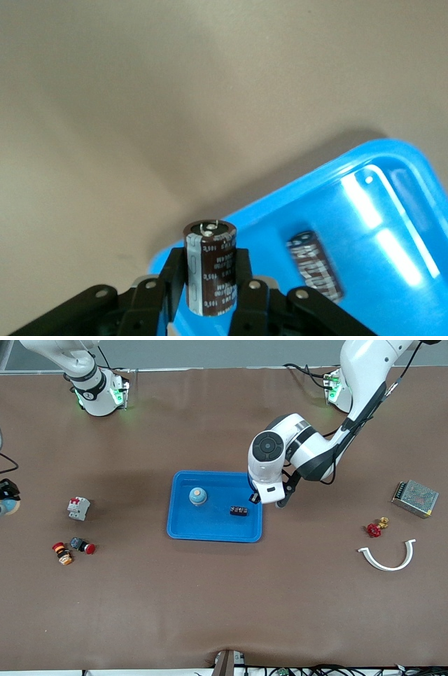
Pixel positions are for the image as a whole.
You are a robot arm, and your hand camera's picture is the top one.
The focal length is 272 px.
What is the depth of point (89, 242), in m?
0.297
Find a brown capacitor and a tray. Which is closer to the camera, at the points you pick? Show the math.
Brown capacitor: at (210, 269), depth: about 14.2 cm
Tray: at (364, 280), depth: about 25.5 cm
Compare the depths: 14.2 < 25.5
Closer: brown capacitor
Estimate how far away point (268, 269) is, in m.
0.268
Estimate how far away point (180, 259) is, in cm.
14.9
